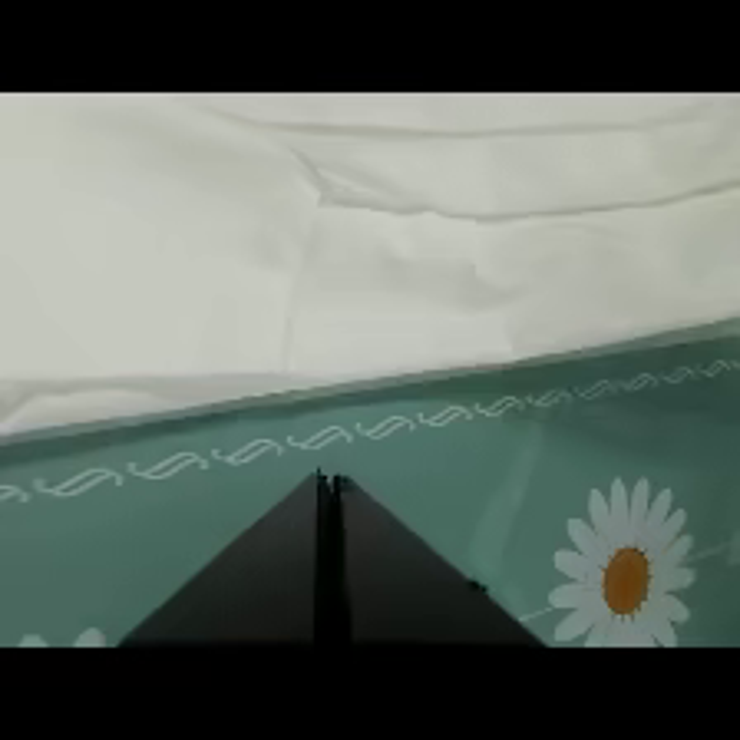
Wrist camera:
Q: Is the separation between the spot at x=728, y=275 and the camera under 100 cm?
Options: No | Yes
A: Yes
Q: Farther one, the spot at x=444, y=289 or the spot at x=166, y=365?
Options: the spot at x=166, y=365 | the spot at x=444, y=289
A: the spot at x=444, y=289
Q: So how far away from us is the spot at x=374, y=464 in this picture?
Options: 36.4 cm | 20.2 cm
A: 36.4 cm
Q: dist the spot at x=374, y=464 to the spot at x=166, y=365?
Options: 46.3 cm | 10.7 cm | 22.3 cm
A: 10.7 cm
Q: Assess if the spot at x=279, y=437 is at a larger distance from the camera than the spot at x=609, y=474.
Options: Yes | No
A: No
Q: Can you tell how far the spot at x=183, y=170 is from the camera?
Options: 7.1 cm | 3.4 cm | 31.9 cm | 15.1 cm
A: 31.9 cm
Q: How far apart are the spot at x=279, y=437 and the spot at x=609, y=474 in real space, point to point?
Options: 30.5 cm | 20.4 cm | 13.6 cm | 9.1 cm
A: 20.4 cm
